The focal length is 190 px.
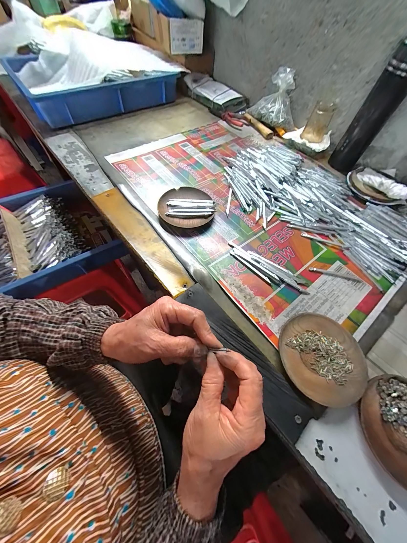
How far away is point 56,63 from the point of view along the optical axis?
1.882ft

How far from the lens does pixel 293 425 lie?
232mm

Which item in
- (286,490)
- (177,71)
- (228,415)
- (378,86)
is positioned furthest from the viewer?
(286,490)

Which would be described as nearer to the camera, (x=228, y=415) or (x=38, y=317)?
(x=228, y=415)

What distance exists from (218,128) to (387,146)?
43.4cm

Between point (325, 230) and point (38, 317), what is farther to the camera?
point (325, 230)

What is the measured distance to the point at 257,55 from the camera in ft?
1.832

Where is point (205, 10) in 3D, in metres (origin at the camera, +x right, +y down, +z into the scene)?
(0.006, -0.718, 0.534)

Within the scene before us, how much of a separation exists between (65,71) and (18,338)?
0.769 m

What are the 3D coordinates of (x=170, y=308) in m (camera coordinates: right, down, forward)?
(-0.036, 0.040, 0.212)

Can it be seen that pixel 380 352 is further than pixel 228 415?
Yes

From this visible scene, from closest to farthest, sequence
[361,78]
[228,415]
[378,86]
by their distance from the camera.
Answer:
[228,415], [378,86], [361,78]

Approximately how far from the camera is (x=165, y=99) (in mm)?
629

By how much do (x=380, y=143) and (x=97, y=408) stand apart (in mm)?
785

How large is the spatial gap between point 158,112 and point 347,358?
779 millimetres

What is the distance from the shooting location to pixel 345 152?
0.496 metres

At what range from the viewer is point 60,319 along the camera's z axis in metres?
0.252

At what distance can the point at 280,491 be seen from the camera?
691 millimetres

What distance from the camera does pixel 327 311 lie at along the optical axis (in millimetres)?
316

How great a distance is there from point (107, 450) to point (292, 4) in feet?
3.033

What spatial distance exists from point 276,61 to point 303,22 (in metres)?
0.087

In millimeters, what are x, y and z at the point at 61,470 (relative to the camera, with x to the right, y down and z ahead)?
(-125, 175, 171)

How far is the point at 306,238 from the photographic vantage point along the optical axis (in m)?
0.392
